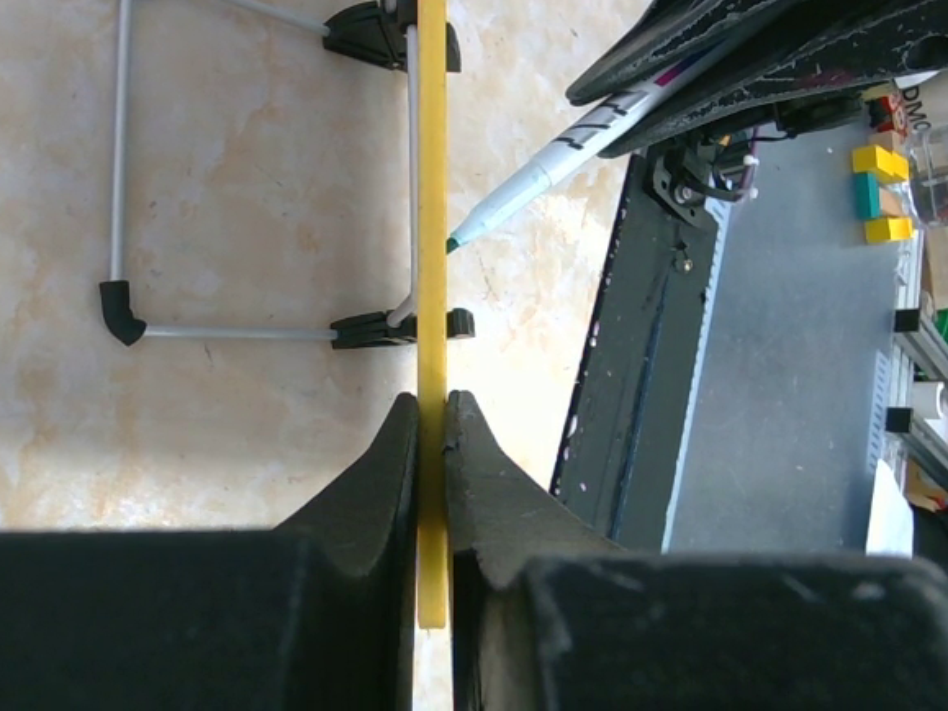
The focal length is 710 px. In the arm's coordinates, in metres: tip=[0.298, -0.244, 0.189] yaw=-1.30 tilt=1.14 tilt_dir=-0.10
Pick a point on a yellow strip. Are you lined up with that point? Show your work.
Yellow strip: pixel (436, 313)
Going straight down, the gripper lands at: (171, 413)
Offset right in the picture ≈ -0.006 m (measured parallel to the ground, though from here the point appears right of the landing spot)
Offset up in the picture ≈ 0.018 m
Picture right, in the arm's axes = (cos(yaw), sin(yaw)) = (cos(-1.30), sin(-1.30)) = (0.267, -0.964)
Picture up, in the arm's axes = (-sin(yaw), cos(yaw)) = (0.964, 0.267)
Move = offset right × picture right + offset up × picture up = -0.006 × (0.267, -0.964) + 0.018 × (0.964, 0.267) = (0.016, 0.011) m
Goal = tip + move = (0.298, -0.244) + (0.016, 0.011) = (0.314, -0.233) m
Distance to move = √(0.016² + 0.011²) = 0.019 m
Lined up (within 0.02 m)? 0.019 < 0.02, so yes
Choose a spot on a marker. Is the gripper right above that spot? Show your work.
Marker: pixel (629, 105)
Going straight down, the gripper lands at: (171, 413)
Offset right in the picture ≈ 0.054 m
Offset up in the picture ≈ 0.077 m
Picture right, in the arm's axes = (cos(yaw), sin(yaw)) = (cos(-1.30), sin(-1.30)) = (0.267, -0.964)
Picture up, in the arm's axes = (-sin(yaw), cos(yaw)) = (0.964, 0.267)
Move = offset right × picture right + offset up × picture up = 0.054 × (0.267, -0.964) + 0.077 × (0.964, 0.267) = (0.089, -0.031) m
Goal = tip + move = (0.298, -0.244) + (0.089, -0.031) = (0.387, -0.275) m
Distance to move = √(0.089² + (-0.031)²) = 0.094 m
Lined up (within 0.02 m)? 0.094 ≥ 0.02, so no
